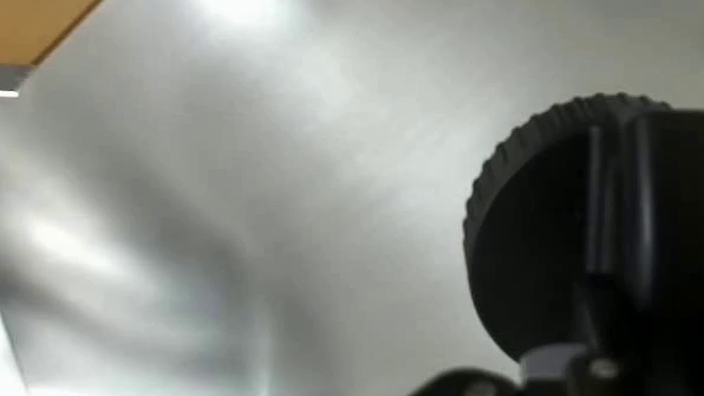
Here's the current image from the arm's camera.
Q: What's the camera depth reading for the surface at [89, 23]? I need it in centimetres.
A: The surface at [89, 23] sits about 52.9 centimetres away.
Q: Is the surface at [287, 331] nearer to the point the photo was taken from than the surface at [363, 117]? Return a boolean.
A: false
Q: Depth check: which is nearer the camera, the surface at [199, 254] or the surface at [382, 89]?
A: Looks like the surface at [382, 89].
Q: I'd like the distance from the camera to the surface at [72, 335]. I need it in centimetres.
A: Somewhere near 66.1 centimetres.
Q: Tell me the distance from the camera to the surface at [30, 207]. I need it in centimetres.
A: I'd say 60.2 centimetres.
